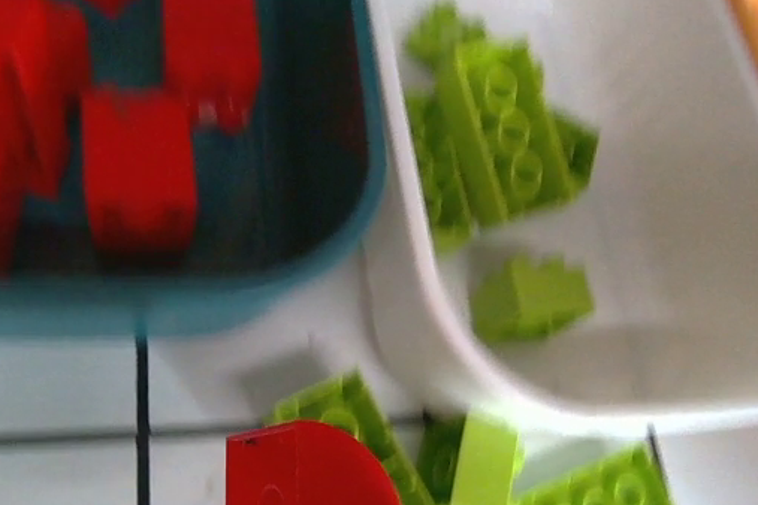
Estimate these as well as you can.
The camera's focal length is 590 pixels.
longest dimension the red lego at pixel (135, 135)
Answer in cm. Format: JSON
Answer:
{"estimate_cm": 5.0}
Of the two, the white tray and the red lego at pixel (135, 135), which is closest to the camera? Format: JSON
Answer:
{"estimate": "red lego"}
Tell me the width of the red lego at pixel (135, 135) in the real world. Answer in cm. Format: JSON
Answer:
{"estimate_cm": 3.2}
